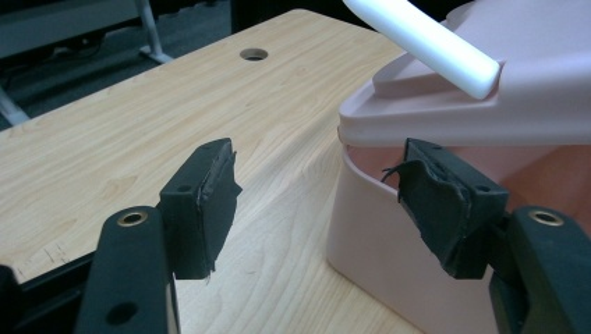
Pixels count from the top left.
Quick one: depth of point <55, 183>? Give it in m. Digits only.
0.309

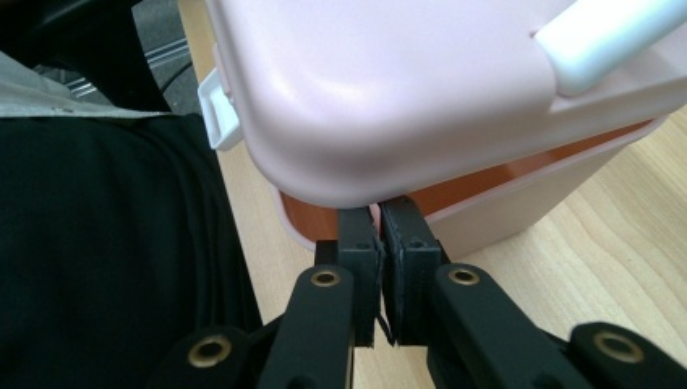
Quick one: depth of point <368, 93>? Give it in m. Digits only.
0.075

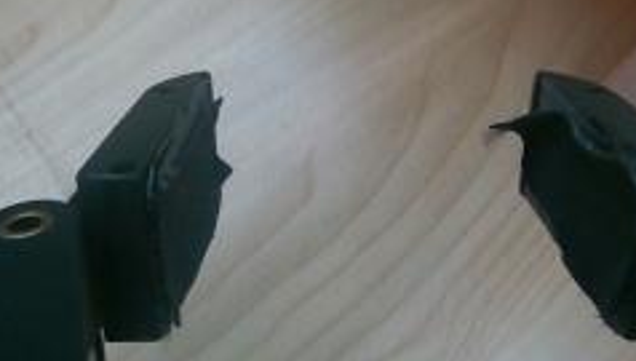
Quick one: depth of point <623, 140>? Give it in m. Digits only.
0.081

